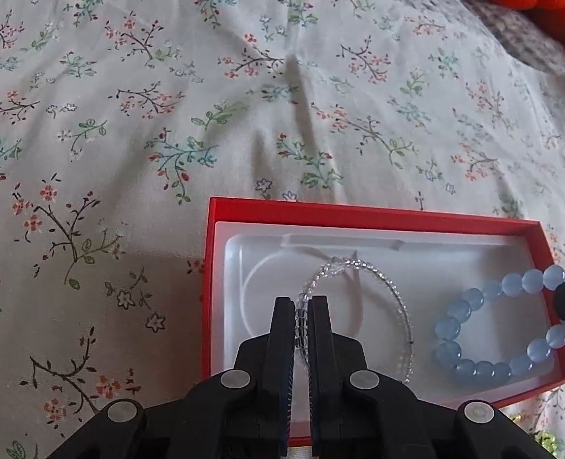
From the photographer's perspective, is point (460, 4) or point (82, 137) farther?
point (460, 4)

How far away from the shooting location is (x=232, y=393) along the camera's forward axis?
75mm

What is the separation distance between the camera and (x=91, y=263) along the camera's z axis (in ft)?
0.540

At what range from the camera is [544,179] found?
0.287 metres

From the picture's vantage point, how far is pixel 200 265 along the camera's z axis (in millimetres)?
184

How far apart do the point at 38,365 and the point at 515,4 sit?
0.870m

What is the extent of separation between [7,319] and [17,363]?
0.024 m

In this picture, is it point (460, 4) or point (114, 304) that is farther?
point (460, 4)

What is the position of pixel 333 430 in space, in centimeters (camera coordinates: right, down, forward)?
(1.0, 4.2, 6.6)

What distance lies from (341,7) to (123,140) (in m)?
0.258

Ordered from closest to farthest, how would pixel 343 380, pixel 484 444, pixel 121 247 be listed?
pixel 484 444 → pixel 343 380 → pixel 121 247

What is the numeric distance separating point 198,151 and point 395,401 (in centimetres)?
18.5

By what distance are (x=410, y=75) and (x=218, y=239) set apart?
0.296 meters

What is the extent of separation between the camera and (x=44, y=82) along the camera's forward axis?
227 millimetres

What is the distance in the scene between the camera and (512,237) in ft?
0.575

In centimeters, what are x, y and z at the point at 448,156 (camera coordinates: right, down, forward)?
(13.3, -5.8, 26.5)

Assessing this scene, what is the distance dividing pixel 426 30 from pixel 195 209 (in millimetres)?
331

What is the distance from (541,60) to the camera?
429 millimetres

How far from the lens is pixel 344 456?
0.065 m

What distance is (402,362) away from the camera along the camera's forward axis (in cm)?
14.0

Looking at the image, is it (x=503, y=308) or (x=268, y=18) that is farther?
(x=268, y=18)

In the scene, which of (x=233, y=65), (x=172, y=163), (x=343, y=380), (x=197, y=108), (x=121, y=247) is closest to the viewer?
(x=343, y=380)

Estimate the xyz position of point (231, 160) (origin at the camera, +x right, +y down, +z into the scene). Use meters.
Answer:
(-0.031, -0.042, 0.216)
